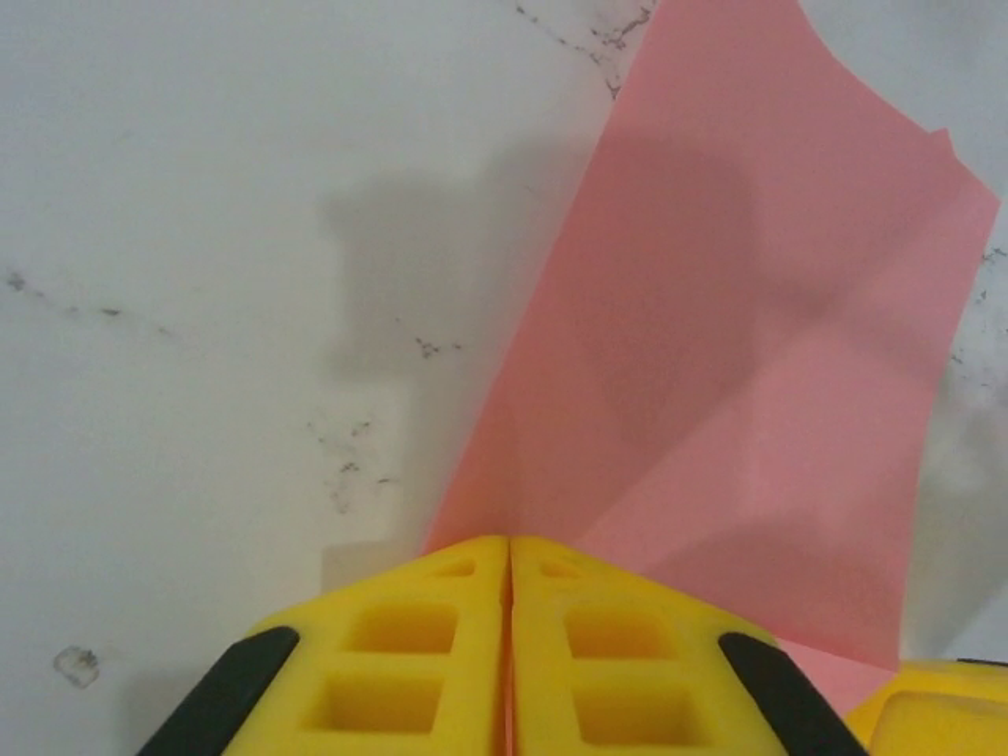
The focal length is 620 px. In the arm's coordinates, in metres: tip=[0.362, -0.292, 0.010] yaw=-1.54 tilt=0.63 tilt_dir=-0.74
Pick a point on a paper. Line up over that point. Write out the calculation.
Paper: at (704, 418)
Spot straight below the gripper: (508, 567)
Offset right in the picture ≈ 0.036 m
Offset up in the picture ≈ 0.022 m
Picture right, in the arm's axes = (cos(yaw), sin(yaw)) = (cos(-1.54), sin(-1.54)) = (0.031, -1.000)
Picture up, in the arm's axes = (-sin(yaw), cos(yaw)) = (1.000, 0.031)
Move = offset right * picture right + offset up * picture up = 0.036 * (0.031, -1.000) + 0.022 * (1.000, 0.031) = (0.023, -0.035) m
New position = tip + move = (0.362, -0.292) + (0.023, -0.035) = (0.385, -0.327) m
Length of the move = sqrt(0.023^2 + (-0.035)^2) = 0.042 m
Already lined up (within 0.02 m)? 0.042 >= 0.02, so no
